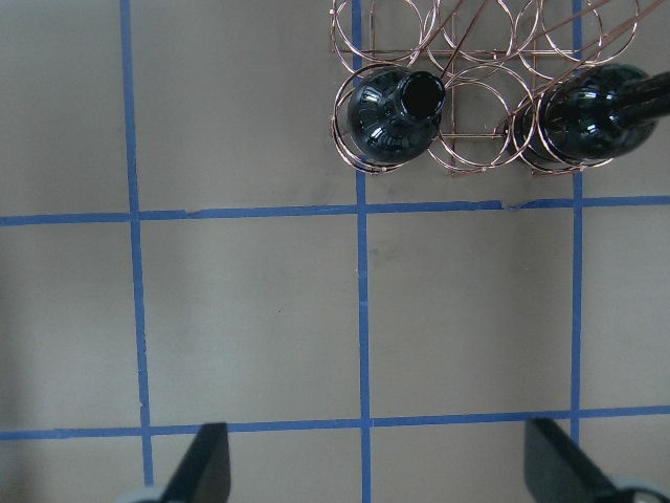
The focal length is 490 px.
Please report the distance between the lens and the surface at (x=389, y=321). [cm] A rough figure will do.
The camera is 54 centimeters from the surface at (x=389, y=321).
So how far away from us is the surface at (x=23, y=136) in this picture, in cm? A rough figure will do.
The depth is 51 centimeters.
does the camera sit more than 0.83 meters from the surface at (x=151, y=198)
Nope
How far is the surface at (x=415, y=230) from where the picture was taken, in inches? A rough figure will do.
Its depth is about 21 inches.
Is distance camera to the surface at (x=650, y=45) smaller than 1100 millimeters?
Yep
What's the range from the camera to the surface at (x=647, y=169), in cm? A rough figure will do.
53 centimeters or so.
